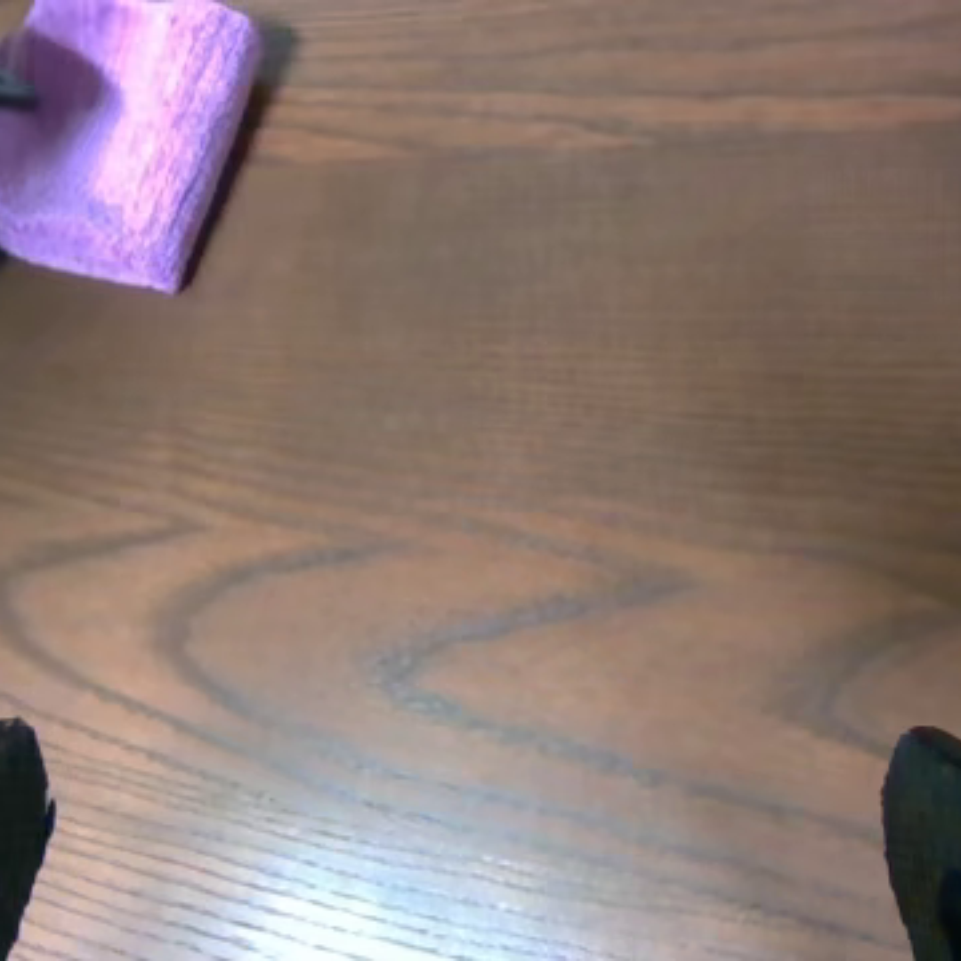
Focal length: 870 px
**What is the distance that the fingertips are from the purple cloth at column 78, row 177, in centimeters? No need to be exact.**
About 41 cm.

